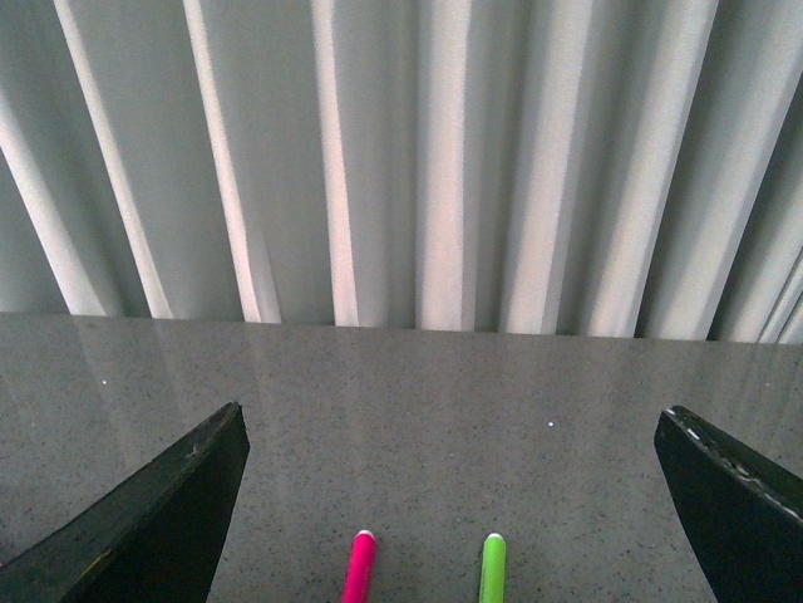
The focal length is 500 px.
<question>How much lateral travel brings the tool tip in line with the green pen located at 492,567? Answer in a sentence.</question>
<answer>In the left-right direction, the green pen located at 492,567 is displaced from the claw by 2.2 inches right.</answer>
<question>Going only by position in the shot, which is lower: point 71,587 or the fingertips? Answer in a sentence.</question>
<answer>In the shot, point 71,587 appears lower than the fingertips.</answer>
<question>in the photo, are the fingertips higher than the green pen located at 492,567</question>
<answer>Yes.</answer>
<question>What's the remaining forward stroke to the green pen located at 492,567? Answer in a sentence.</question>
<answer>Only counting the approach direction, the green pen located at 492,567 is forward of the fingertip plane by 5.3 inches.</answer>
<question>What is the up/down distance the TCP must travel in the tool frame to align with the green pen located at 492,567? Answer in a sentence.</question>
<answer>In the gripper frame, the green pen located at 492,567's up/down displacement from the approach line is 10.3 inches down.</answer>
